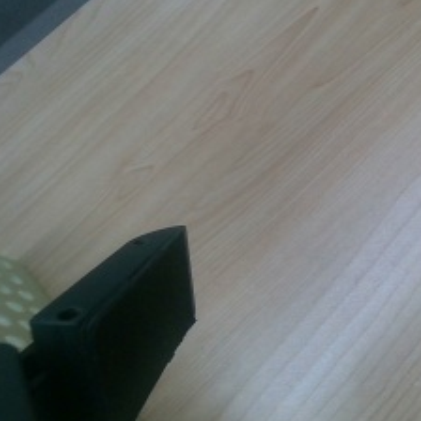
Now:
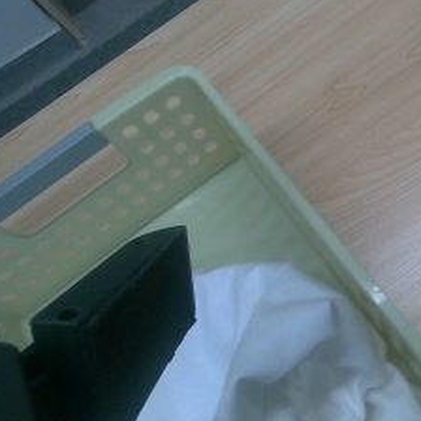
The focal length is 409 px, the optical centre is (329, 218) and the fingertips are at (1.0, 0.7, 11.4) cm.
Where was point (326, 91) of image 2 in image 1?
[113, 176]
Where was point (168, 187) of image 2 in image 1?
out of view
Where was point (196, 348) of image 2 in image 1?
out of view
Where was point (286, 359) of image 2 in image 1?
out of view
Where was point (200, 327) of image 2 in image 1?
out of view
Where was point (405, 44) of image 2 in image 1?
[192, 113]
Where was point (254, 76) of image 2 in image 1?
[40, 170]
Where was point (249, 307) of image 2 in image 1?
out of view
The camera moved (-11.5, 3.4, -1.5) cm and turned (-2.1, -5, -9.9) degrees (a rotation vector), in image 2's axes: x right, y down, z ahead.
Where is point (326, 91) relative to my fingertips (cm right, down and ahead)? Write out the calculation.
Same point in image 1: (113, 176)
Lens distortion: small
Without the rotation = (113, 176) rotated by (2.1, 5, 9.9) degrees = (167, 130)
Disparity in x = 167 - 326 = -159 px
Pixels from centre = 167 - 329 = -162 px
Depth = (focal length * move right - pixels from centre * move ahead) / disparity = (409 * (-11.5) - (-162) * (-1.5)) / (-159) = (-4703.5 - 243) / (-159) = -4946.5 / (-159) = 31.1 cm
Right of the camera = (x - centre x) * depth / focal length = (326 - 329) * 31.1 / 409 = -0.2 cm
Down from the camera = (y - centre y) * depth / focal length = (91 - 218) * 31.1 / 409 = -9.7 cm
Offset = (right, down, depth) - fingertips = (-0.2, -9.7, 31.1) - (1.0, 0.7, 11.4) = (-1.2, -10.4, 19.7) cm
If I closed now, would that point be between the fingertips? no
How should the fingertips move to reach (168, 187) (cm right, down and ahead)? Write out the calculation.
Same point in image 1: out of view, so can't triangulate
Estimated depth ≈ 28.0 cm
Right of the camera = (x - centre x) * depth / focal length = (168 - 329) * 28.0 / 409 = -11.0 cm
Down from the camera = (y - centre y) * depth / focal length = (187 - 218) * 28.0 / 409 = -2.1 cm
Offset = (right, down, depth) - fingertips = (-11.0, -2.1, 28.0) - (1.0, 0.7, 11.4) = (-12.0, -2.8, 16.6) cm
If I closed now, would that point be between the fingertips? no
